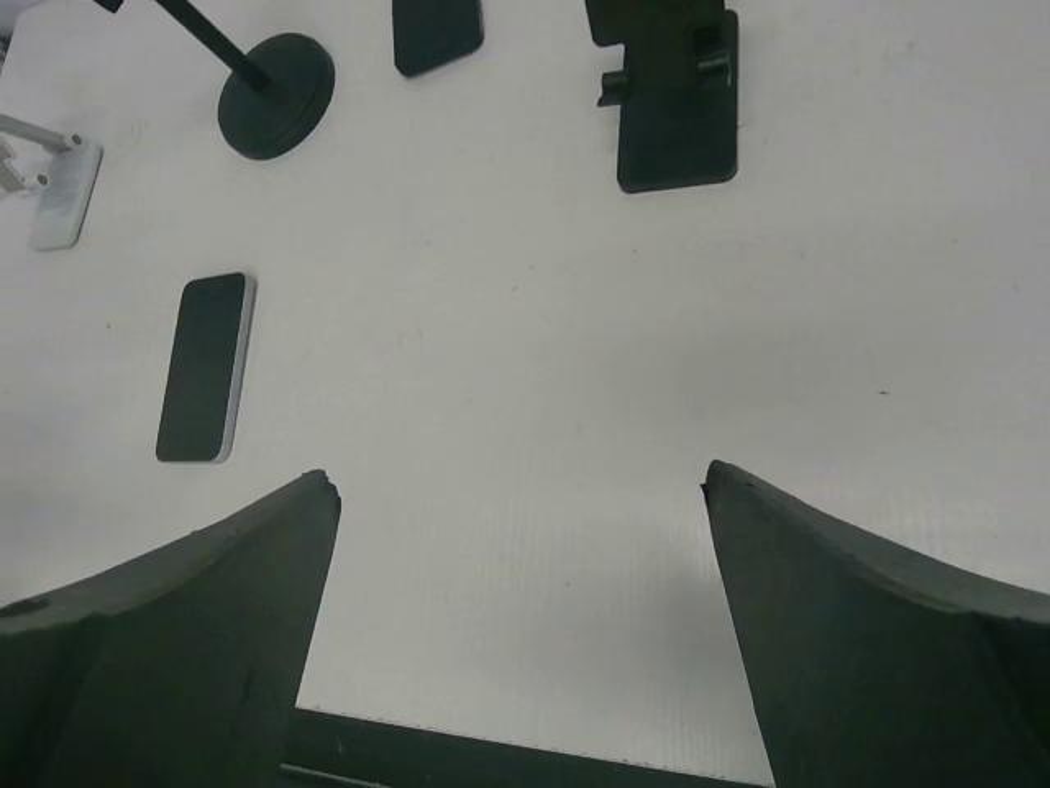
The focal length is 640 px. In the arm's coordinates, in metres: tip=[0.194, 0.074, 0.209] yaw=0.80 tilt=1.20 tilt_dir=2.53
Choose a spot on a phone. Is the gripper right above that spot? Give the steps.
Phone: at (205, 373)
Spot straight below the gripper: (670, 538)
Gap right in the picture ≈ -0.336 m
Gap up in the picture ≈ 0.129 m
Picture right, in the arm's axes = (cos(yaw), sin(yaw)) = (cos(0.80), sin(0.80)) = (0.697, 0.717)
Picture up, in the arm's axes = (-sin(yaw), cos(yaw)) = (-0.717, 0.697)
Move = gap right × picture right + gap up × picture up = -0.336 × (0.697, 0.717) + 0.129 × (-0.717, 0.697) = (-0.327, -0.151) m
Target = tip + move = (0.194, 0.074) + (-0.327, -0.151) = (-0.133, -0.077) m
Length of the move = √((-0.327)² + (-0.151)²) = 0.360 m
Lined up (within 0.02 m)? 0.360 ≥ 0.02, so no
